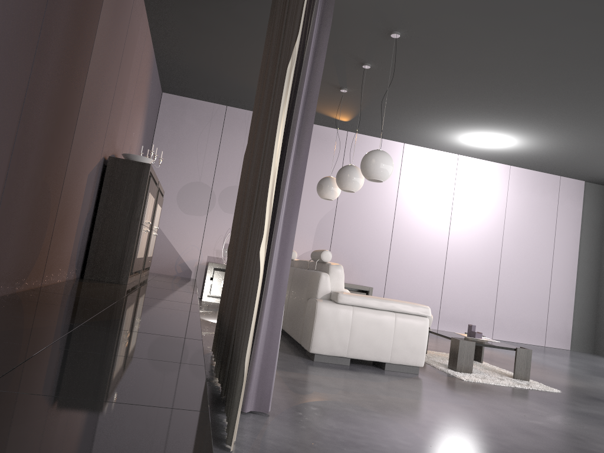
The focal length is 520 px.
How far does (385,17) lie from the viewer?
4.71 m

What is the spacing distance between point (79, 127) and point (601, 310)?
9.08 meters

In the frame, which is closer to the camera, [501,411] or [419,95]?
[501,411]

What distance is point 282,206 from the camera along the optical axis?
2387 mm

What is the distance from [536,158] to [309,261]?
5.45m

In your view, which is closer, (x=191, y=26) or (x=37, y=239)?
(x=37, y=239)

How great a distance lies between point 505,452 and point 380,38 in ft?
12.7

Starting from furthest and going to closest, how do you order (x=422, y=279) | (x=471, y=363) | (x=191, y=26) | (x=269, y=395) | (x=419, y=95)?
(x=422, y=279)
(x=419, y=95)
(x=191, y=26)
(x=471, y=363)
(x=269, y=395)

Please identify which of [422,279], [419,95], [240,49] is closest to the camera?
[240,49]

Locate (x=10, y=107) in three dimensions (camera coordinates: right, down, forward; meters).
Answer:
(-1.30, -0.42, 2.32)

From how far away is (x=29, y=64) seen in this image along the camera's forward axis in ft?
8.05

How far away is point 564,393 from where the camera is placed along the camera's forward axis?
4285mm

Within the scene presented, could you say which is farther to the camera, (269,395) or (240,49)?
(240,49)

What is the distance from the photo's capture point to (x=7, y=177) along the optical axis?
8.03 ft

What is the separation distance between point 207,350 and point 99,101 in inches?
80.9

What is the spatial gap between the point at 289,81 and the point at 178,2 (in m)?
3.52

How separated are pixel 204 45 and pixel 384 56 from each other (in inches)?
80.6

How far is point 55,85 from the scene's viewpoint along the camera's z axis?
289 cm

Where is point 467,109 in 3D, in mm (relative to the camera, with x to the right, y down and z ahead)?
(2124, -1172, 6708)

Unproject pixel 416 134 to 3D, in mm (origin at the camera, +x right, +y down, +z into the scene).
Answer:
(1780, -1037, 8150)

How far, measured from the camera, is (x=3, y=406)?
1.06m

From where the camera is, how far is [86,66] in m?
3.46

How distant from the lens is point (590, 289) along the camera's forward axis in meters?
9.25
